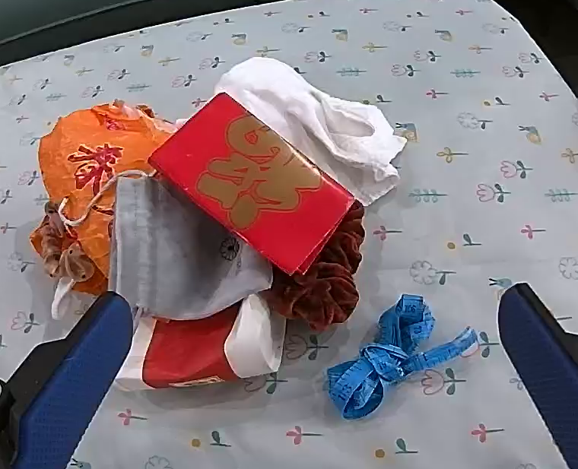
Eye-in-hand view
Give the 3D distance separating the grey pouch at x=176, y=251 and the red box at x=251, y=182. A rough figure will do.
About 54mm
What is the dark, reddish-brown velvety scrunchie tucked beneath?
It is partly under the red box with the gold design.
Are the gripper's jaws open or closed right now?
Open
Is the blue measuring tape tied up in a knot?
Yes, it's knotted.
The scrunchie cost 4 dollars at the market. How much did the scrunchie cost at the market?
4 dollars
